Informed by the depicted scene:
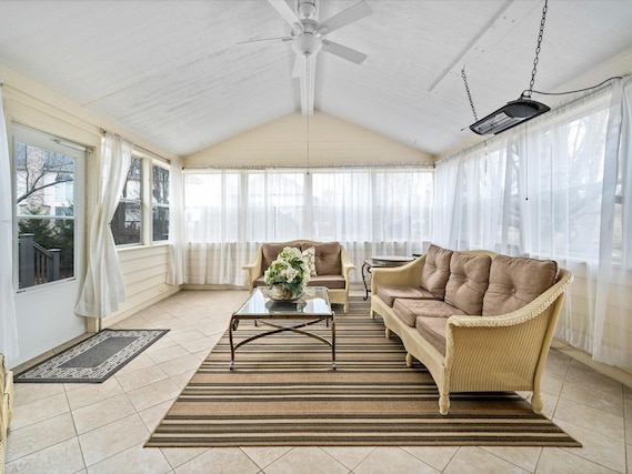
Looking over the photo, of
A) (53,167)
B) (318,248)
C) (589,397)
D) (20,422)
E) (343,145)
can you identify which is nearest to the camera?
(20,422)

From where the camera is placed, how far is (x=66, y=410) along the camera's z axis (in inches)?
72.3

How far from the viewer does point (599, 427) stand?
1719 mm

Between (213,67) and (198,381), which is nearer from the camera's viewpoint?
(198,381)

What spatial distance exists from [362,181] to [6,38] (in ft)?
14.7

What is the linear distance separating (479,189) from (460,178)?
456mm

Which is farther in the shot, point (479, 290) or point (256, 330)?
point (256, 330)

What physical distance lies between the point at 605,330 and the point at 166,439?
3.22 metres

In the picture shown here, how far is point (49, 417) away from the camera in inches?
69.2

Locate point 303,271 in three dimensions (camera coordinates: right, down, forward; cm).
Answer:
(-12, 33, 272)

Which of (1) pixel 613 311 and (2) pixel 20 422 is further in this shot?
(1) pixel 613 311

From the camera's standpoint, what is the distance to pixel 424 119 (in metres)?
4.09

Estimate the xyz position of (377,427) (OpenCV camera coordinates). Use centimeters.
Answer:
(36, 114, 169)

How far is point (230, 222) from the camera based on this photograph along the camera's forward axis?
5.17 m

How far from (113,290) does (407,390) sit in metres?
3.27

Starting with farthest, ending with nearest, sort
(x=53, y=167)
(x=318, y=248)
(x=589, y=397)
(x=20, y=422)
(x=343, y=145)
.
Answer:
1. (x=343, y=145)
2. (x=318, y=248)
3. (x=53, y=167)
4. (x=589, y=397)
5. (x=20, y=422)

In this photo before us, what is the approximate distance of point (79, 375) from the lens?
225cm

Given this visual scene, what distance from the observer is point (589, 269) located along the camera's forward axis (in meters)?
2.43

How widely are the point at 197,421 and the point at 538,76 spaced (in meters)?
3.92

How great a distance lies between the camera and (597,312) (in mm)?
2250

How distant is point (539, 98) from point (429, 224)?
102 inches

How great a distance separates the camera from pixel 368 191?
5183 millimetres

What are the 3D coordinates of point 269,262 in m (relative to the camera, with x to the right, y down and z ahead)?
(-0.71, 0.39, 4.25)
